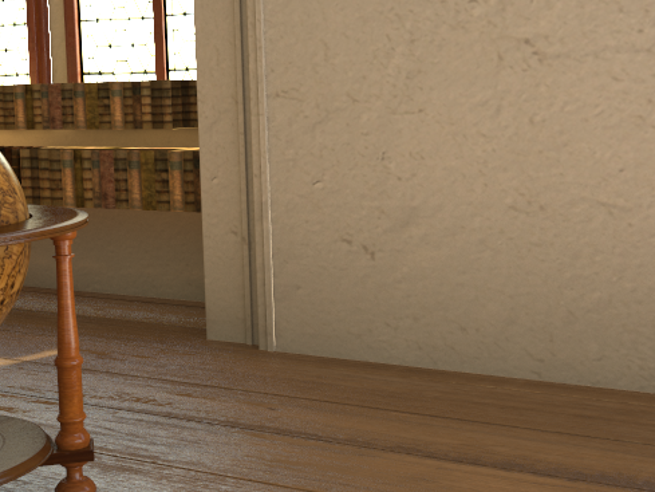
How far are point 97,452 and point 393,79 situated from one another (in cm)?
225

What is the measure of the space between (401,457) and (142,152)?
3.25 m

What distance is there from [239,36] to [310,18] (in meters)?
0.51

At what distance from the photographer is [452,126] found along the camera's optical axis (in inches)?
219

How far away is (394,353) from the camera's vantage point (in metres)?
5.89

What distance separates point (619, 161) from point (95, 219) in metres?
4.22

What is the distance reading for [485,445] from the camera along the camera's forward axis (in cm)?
454

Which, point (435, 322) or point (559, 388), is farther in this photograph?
point (435, 322)

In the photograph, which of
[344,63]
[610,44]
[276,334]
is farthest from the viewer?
[276,334]

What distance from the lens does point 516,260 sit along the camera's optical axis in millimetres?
5465

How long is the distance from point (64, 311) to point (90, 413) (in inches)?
53.5

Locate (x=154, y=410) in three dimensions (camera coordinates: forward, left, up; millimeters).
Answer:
(5215, 745, -711)

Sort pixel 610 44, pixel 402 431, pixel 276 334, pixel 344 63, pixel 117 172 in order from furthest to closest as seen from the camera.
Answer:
1. pixel 117 172
2. pixel 276 334
3. pixel 344 63
4. pixel 610 44
5. pixel 402 431

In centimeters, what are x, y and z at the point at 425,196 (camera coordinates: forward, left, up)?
(568, -47, 24)

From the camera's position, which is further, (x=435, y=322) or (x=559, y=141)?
(x=435, y=322)

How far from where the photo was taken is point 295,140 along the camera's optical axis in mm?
6048

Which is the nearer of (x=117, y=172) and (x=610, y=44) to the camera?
(x=610, y=44)

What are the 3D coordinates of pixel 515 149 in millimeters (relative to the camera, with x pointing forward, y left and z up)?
(5394, -859, 442)

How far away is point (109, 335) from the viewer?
683cm

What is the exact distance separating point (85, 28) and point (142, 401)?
3.52 meters

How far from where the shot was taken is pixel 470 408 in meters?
5.06

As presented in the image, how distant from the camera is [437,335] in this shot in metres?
5.74

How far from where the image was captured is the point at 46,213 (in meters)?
3.98
